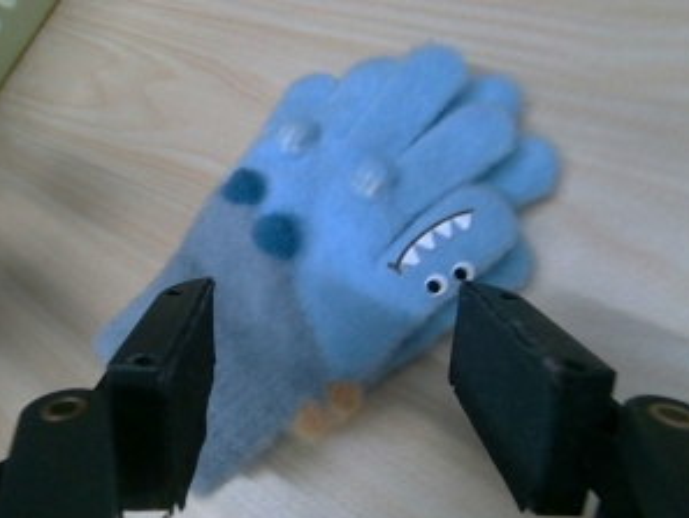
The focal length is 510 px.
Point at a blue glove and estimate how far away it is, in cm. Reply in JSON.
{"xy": [374, 233], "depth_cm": 13.0}
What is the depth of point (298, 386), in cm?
12.4
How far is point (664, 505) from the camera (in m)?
0.052
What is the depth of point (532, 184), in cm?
13.2
